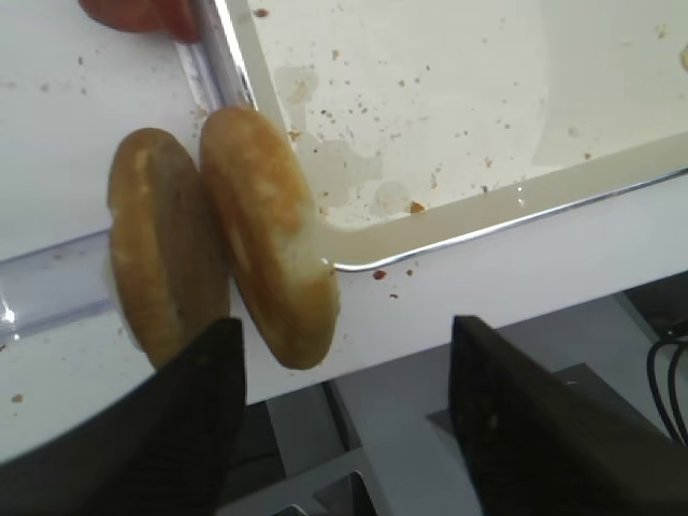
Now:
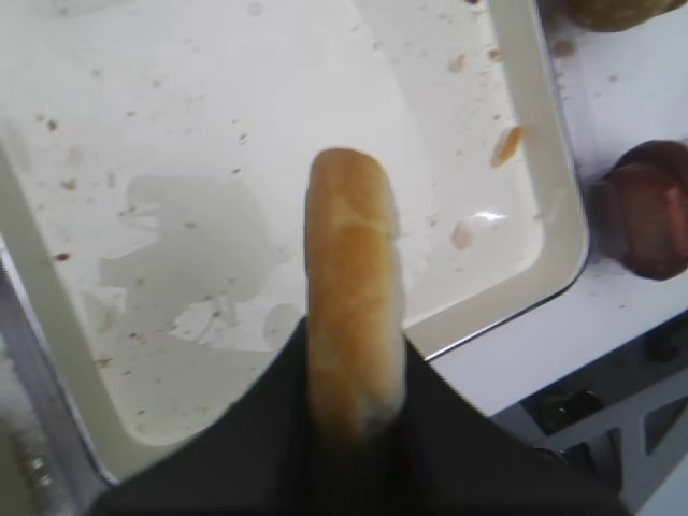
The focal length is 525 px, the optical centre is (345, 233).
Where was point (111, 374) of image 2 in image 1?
[299, 148]
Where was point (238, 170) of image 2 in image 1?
out of view
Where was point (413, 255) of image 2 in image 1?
[633, 68]
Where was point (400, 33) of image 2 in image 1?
out of view
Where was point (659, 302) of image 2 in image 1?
out of view
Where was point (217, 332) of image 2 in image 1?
[403, 125]
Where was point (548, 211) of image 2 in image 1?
out of view
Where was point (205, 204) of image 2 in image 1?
out of view
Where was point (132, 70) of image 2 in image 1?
out of view
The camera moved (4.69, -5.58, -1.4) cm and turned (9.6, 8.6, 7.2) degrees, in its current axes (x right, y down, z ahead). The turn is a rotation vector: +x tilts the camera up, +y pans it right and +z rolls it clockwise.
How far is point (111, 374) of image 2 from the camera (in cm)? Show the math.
Same point in image 1: (299, 148)
Lens distortion: small
With the camera's turn undone = (299, 148) rotated by (-9.6, -8.6, -7.2) degrees = (214, 247)
Disparity in y = 247 - 374 = -127 px
Pixels from centre = 247 - 233 = 14 px
Depth = (focal length × move down - pixels from centre × move ahead) / disparity = (525 × (-5.58) - 14 × (-1.4)) / (-127) = (-2929.5 - (-19.6)) / (-127) = -2909.9 / (-127) = 22.9 cm
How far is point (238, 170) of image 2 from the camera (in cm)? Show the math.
Same point in image 1: out of view, so can't triangulate
Depth ≈ 24.4 cm
